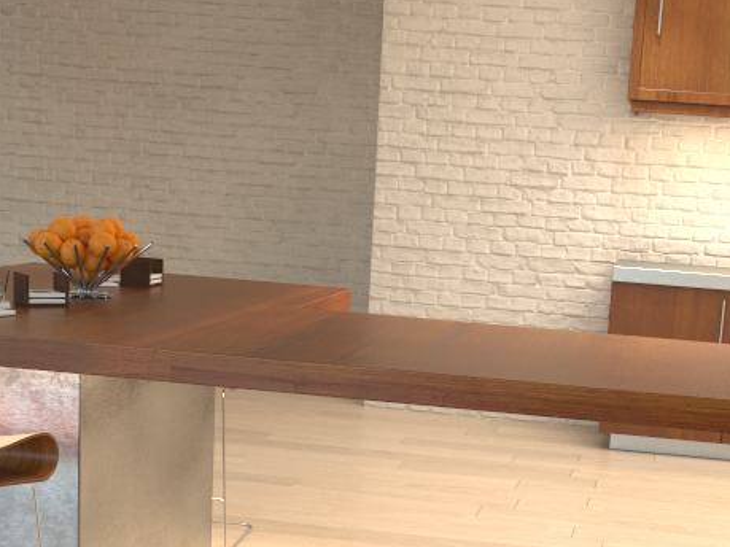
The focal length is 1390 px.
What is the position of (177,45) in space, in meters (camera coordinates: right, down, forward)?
(-1.19, -1.44, 9.35)

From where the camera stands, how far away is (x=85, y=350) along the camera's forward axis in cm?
314

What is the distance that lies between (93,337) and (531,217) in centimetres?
443

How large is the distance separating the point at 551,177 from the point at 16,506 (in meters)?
4.32

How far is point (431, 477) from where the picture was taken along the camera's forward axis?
5997 mm

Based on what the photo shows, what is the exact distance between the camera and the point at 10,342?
10.4ft

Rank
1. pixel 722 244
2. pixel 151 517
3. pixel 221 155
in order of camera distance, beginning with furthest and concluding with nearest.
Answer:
pixel 221 155 > pixel 722 244 > pixel 151 517

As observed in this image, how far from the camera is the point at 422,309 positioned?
296 inches

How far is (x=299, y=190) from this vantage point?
9.24 m

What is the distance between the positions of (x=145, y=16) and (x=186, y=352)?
6.63 m

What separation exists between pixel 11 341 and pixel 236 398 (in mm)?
4558

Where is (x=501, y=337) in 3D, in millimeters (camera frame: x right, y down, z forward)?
(359, 169, 3634)

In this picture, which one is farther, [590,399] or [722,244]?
[722,244]

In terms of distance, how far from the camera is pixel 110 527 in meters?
3.73

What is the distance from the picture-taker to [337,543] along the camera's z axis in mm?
4902

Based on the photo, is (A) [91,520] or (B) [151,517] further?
(B) [151,517]

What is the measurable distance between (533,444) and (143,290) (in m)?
3.07

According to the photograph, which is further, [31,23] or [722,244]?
[31,23]

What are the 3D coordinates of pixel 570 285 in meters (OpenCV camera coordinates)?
(1.09, 0.06, 7.33)

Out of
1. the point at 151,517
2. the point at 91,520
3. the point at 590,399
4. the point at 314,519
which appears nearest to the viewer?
the point at 590,399

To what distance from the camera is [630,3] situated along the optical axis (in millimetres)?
7174

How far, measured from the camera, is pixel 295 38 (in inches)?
361

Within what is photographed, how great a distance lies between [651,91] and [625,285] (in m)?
0.94
